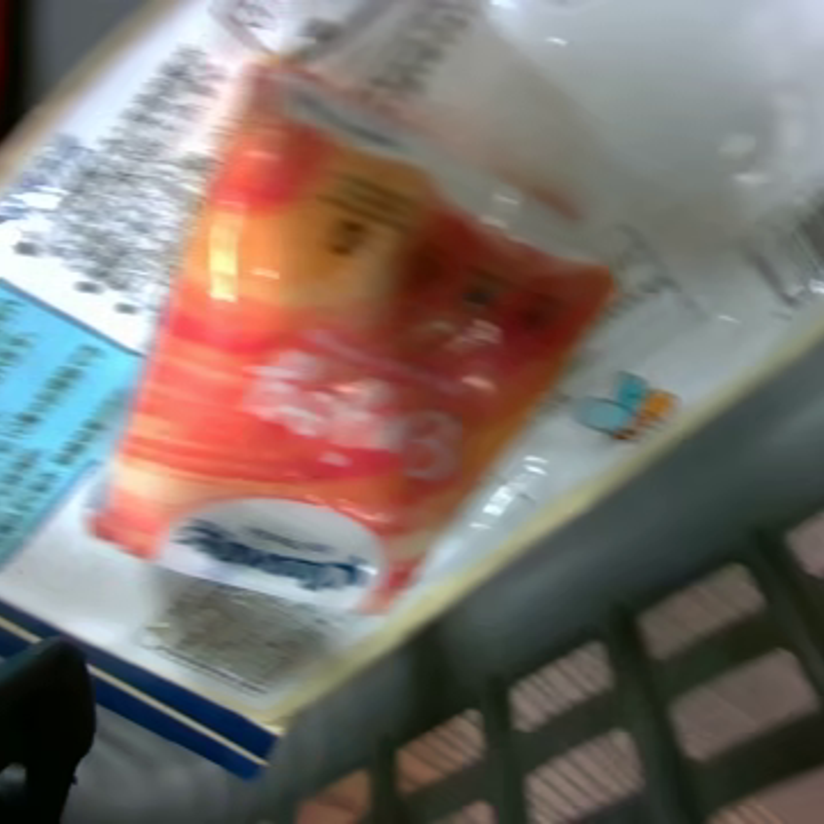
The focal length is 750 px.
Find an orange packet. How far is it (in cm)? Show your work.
Location: (374, 330)
Opposite edges: (171, 295), (516, 432)
Size in pixels = √((516 − 171)² + (432 − 295)²) = 371 px
Real size ≈ 5.1 cm
Distance = focal length × real size / size in pixels = 750 × 5.1 / 371 = 10.3 cm
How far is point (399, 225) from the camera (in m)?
0.091
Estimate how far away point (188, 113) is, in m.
0.097
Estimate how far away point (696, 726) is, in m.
0.144
